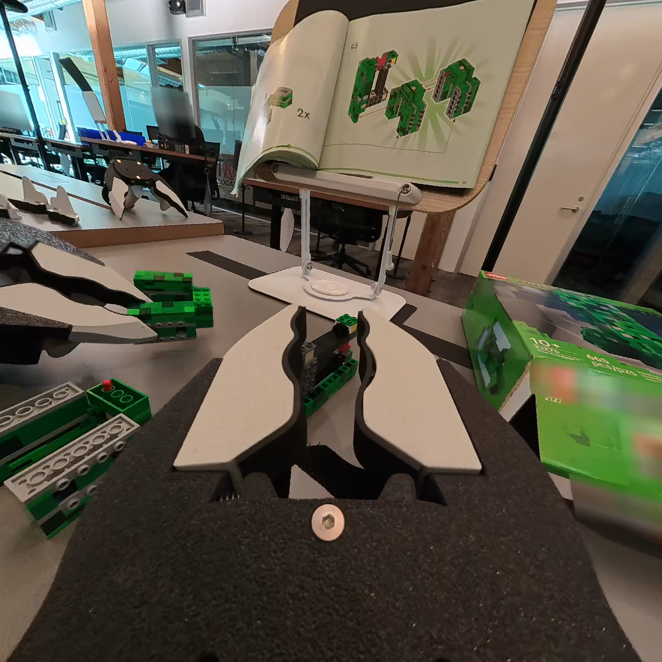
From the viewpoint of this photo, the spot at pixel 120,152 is 271.1cm away.
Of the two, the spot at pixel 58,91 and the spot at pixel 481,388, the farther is the spot at pixel 58,91.
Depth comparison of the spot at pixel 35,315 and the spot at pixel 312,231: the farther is the spot at pixel 312,231.
